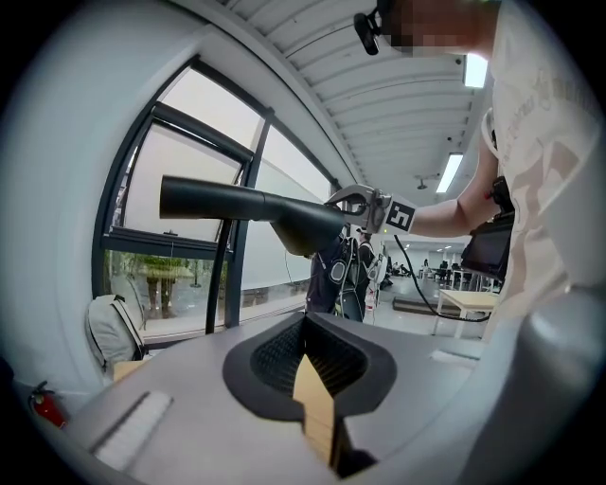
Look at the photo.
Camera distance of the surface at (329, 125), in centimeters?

It's roughly 149.2 cm from the lens.

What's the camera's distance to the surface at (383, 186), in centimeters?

It's about 304.6 cm away.

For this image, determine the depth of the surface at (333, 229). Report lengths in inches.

Its depth is about 9.8 in.

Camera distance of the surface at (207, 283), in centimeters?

It's 99.7 cm away.

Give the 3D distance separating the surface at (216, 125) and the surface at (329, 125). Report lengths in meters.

Roughly 1.300 m.

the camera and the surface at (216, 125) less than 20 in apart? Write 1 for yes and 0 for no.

0

